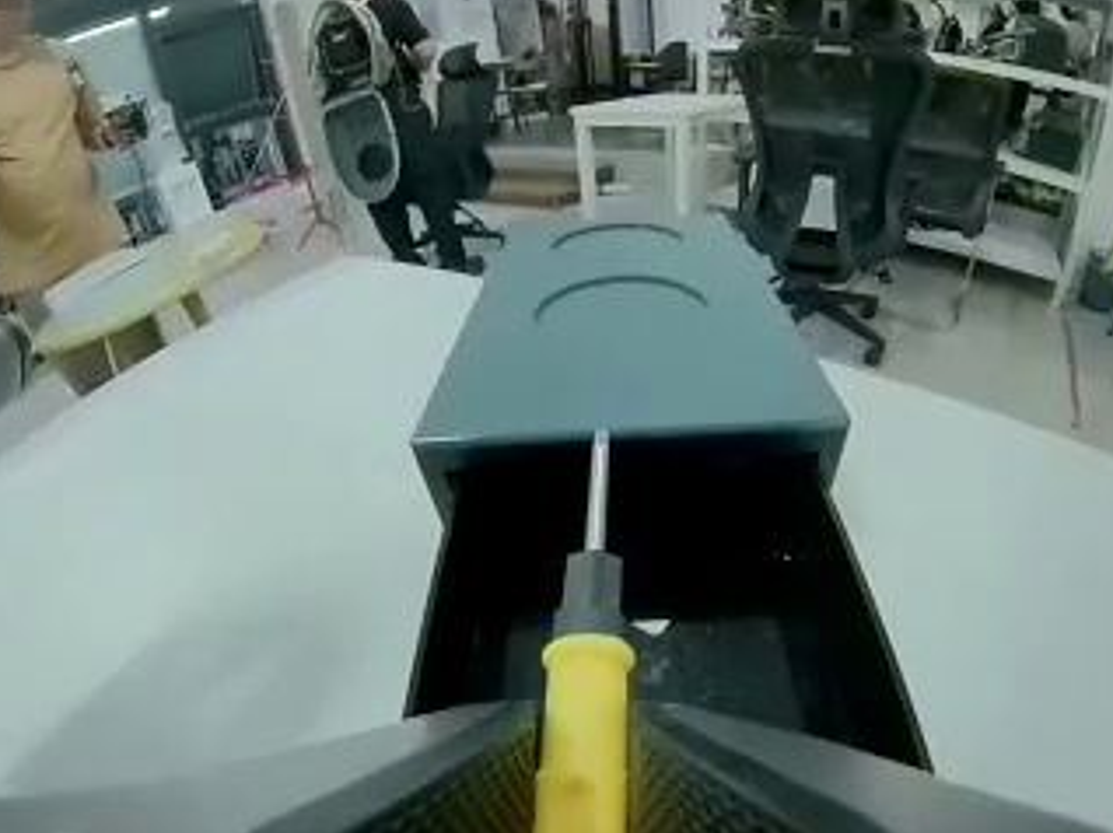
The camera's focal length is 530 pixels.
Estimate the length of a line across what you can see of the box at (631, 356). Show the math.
Actual size: about 15.2 cm
Edge pixels: (439, 380), (804, 336)
Size in the image = sqrt((804 - 439)^2 + (380 - 336)^2) = 368 px
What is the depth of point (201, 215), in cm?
318.7
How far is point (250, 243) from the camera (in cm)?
105.0
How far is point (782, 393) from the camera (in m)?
0.181
